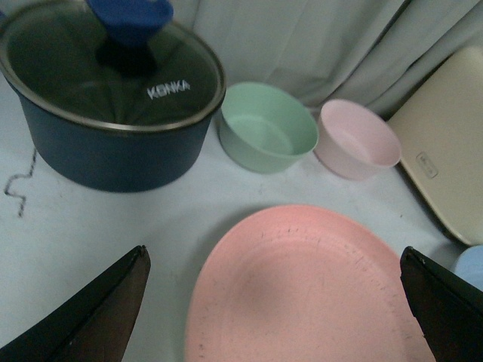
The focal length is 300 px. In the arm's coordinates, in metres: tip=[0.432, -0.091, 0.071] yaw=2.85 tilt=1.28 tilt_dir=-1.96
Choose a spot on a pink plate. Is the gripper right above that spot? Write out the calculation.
Pink plate: pixel (299, 284)
Where the gripper would land: (184, 348)
Offset right in the image: about 0.098 m
Offset up in the image: about 0.065 m
Image right, in the arm's axes = (cos(yaw), sin(yaw)) = (cos(2.85), sin(2.85)) = (-0.958, 0.287)
Image up, in the arm's axes = (-sin(yaw), cos(yaw)) = (-0.287, -0.958)
Move = offset right * image right + offset up * image up = 0.098 * (-0.958, 0.287) + 0.065 * (-0.287, -0.958) = (-0.113, -0.034) m
Goal = tip + move = (0.432, -0.091) + (-0.113, -0.034) = (0.319, -0.125) m
Distance to move = sqrt((-0.113)^2 + (-0.034)^2) = 0.118 m
Lined up (within 0.02 m)? 0.118 >= 0.02, so no
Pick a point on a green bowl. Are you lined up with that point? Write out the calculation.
Green bowl: pixel (269, 131)
Where the gripper would land: (184, 348)
Offset right in the image: about 0.077 m
Offset up in the image: about 0.268 m
Image right, in the arm's axes = (cos(yaw), sin(yaw)) = (cos(2.85), sin(2.85)) = (-0.958, 0.287)
Image up, in the arm's axes = (-sin(yaw), cos(yaw)) = (-0.287, -0.958)
Move = offset right * image right + offset up * image up = 0.077 * (-0.958, 0.287) + 0.268 * (-0.287, -0.958) = (-0.151, -0.235) m
Goal = tip + move = (0.432, -0.091) + (-0.151, -0.235) = (0.281, -0.326) m
Distance to move = sqrt((-0.151)^2 + (-0.235)^2) = 0.279 m
Lined up (within 0.02 m)? 0.279 >= 0.02, so no
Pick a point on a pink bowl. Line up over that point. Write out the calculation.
Pink bowl: pixel (358, 146)
Where the gripper would land: (184, 348)
Offset right in the image: about 0.221 m
Offset up in the image: about 0.294 m
Image right, in the arm's axes = (cos(yaw), sin(yaw)) = (cos(2.85), sin(2.85)) = (-0.958, 0.287)
Image up, in the arm's axes = (-sin(yaw), cos(yaw)) = (-0.287, -0.958)
Move = offset right * image right + offset up * image up = 0.221 * (-0.958, 0.287) + 0.294 * (-0.287, -0.958) = (-0.296, -0.218) m
Goal = tip + move = (0.432, -0.091) + (-0.296, -0.218) = (0.136, -0.309) m
Distance to move = sqrt((-0.296)^2 + (-0.218)^2) = 0.368 m
Already lined up (within 0.02 m)? 0.368 >= 0.02, so no
